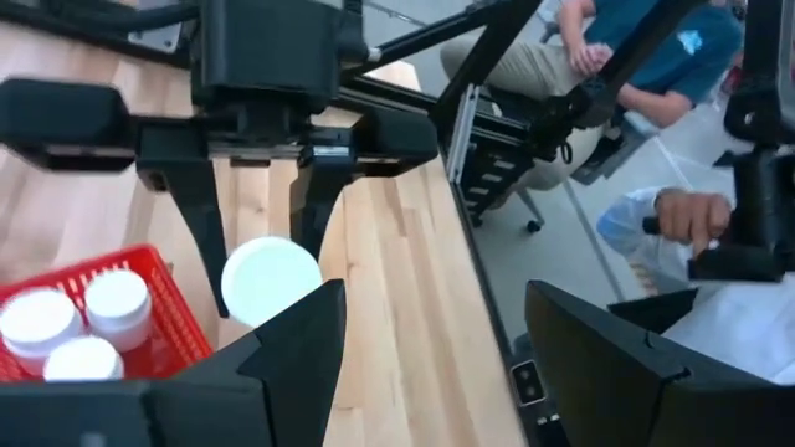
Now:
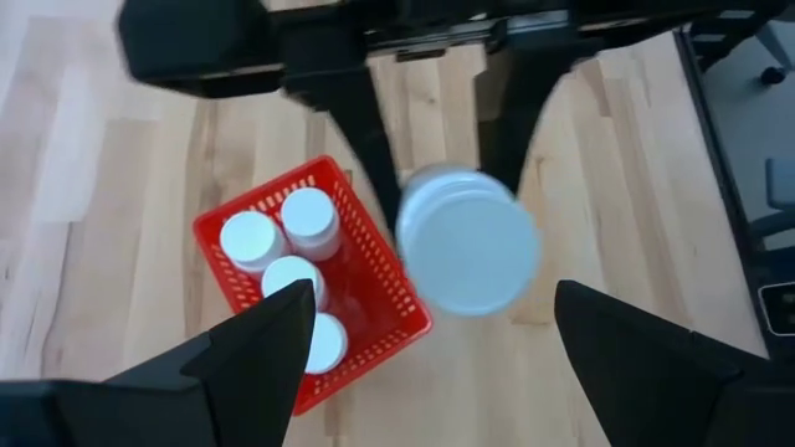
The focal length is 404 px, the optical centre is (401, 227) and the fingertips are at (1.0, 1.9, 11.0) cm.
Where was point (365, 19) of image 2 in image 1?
[210, 131]
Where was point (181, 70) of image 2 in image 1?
[49, 137]
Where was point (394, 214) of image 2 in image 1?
[219, 273]
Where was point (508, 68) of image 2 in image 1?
[310, 175]
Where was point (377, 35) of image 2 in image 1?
[217, 142]
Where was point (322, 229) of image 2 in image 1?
[131, 310]
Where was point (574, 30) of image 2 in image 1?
[354, 159]
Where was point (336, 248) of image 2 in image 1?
[144, 337]
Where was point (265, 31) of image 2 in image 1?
[125, 126]
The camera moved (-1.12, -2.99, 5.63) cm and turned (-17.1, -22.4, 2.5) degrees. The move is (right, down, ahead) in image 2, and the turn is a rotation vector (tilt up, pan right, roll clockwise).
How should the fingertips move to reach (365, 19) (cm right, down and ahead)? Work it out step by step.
In image 1: (210, 131)
Lens distortion: small, but the shift is too small to rely on once the turn is undone
Depth by eye ≈ 12.6 cm
Right of the camera = (x − centre x) × depth ÷ focal length = (365 − 401) × 12.6 ÷ 404 = -1.1 cm
Down from the camera = (y − centre y) × depth ÷ focal length = (19 − 227) × 12.6 ÷ 404 = -6.5 cm
Offset = (right, down, depth) − fingertips = (-1.1, -6.5, 12.6) − (1.0, 1.9, 11.0) = (-2.1, -8.4, 1.6) cm
Between the fingers? no
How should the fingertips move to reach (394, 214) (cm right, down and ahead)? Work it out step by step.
In image 1: (219, 273)
Lens distortion: small
With the camera's turn undone = (219, 273) rotated by (17.1, 22.4, -2.5) degrees = (388, 155)
Shift in y = 155 − 214 = -59 px
Pixels from centre = 155 − 227 = -72 px
Depth = (focal length × move down − pixels from centre × move ahead) ÷ shift = (404 × (-2.99) − (-72) × 5.63) ÷ (-59) = (-1207.96 − (-405.36)) ÷ (-59) = -802.6 ÷ (-59) = 13.6 cm
Right of the camera = (x − centre x) × depth ÷ focal length = (394 − 401) × 13.6 ÷ 404 = -0.2 cm
Down from the camera = (y − centre y) × depth ÷ focal length = (214 − 227) × 13.6 ÷ 404 = -0.4 cm
Offset = (right, down, depth) − fingertips = (-0.2, -0.4, 13.6) − (1.0, 1.9, 11.0) = (-1.2, -2.3, 2.6) cm
Between the fingers? no
